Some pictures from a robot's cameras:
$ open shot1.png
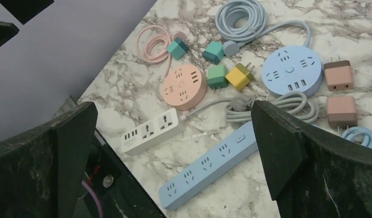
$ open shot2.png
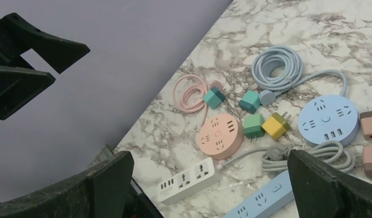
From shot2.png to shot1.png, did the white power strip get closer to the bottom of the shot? No.
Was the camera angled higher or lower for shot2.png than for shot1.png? Higher.
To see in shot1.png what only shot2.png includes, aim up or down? Up.
